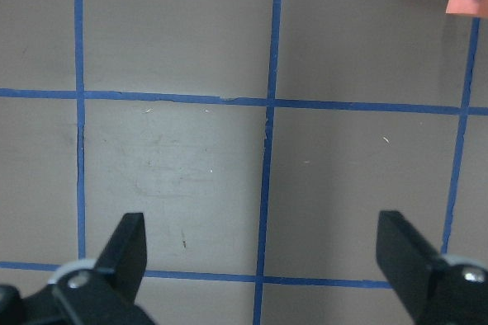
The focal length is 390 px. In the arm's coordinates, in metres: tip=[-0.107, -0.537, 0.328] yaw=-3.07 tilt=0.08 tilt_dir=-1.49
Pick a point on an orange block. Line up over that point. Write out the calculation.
Orange block: at (475, 5)
Spot straight below the gripper: (248, 123)
Gap right in the picture: about 0.227 m
Gap up in the picture: about 0.126 m
Picture right, in the arm's axes = (cos(yaw), sin(yaw)) = (cos(-3.07), sin(-3.07)) = (-0.997, -0.072)
Picture up, in the arm's axes = (-sin(yaw), cos(yaw)) = (0.072, -0.997)
Move = gap right * picture right + gap up * picture up = 0.227 * (-0.997, -0.072) + 0.126 * (0.072, -0.997) = (-0.217, -0.142) m
Target = tip + move = (-0.107, -0.537) + (-0.217, -0.142) = (-0.324, -0.679) m
Length of the move = sqrt((-0.217)^2 + (-0.142)^2) = 0.259 m
Already lined up (within 0.02 m)? 0.259 >= 0.02, so no
